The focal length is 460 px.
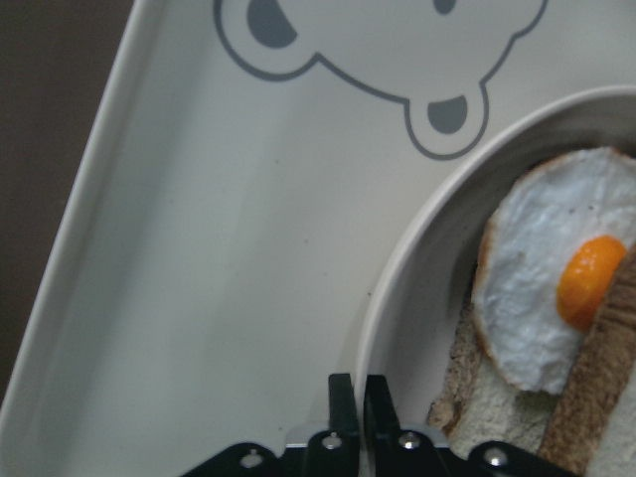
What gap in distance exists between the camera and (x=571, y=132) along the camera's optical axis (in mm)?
162

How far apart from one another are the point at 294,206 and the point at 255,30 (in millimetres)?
56

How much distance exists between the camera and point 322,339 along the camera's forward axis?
169 mm

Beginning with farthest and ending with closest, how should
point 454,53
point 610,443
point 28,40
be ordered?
point 454,53
point 610,443
point 28,40

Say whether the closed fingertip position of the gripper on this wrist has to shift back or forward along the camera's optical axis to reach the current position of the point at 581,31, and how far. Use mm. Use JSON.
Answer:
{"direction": "forward", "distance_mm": 20}

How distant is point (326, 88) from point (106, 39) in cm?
6.6

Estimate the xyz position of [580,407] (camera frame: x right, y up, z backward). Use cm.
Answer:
(8.4, -5.5, -14.8)

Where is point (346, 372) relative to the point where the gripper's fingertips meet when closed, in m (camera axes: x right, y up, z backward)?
(-0.003, 0.007, -0.015)

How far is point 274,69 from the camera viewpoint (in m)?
0.145

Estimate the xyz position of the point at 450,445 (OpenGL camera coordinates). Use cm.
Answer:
(4.9, -8.0, -17.7)

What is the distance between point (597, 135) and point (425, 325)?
3.65 inches

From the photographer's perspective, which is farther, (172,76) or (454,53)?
(454,53)

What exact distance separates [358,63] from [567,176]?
79 millimetres

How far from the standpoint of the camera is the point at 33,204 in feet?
0.428

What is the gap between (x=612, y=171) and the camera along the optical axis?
6.07 inches

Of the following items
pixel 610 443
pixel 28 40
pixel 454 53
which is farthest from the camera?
pixel 454 53

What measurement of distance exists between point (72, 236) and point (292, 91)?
0.080 metres

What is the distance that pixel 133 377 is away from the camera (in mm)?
148

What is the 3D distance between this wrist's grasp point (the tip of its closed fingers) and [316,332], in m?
0.029

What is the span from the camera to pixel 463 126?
17.1 centimetres

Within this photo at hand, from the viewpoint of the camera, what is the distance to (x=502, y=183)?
0.163 metres

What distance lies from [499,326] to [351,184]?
71 mm

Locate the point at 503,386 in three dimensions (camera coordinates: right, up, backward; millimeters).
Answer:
(67, -55, -170)

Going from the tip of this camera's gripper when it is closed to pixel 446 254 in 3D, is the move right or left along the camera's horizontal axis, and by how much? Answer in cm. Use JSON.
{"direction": "right", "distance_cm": 3.3}

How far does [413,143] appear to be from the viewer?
0.166 meters

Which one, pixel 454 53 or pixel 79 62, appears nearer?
pixel 79 62

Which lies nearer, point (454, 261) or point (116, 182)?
point (116, 182)
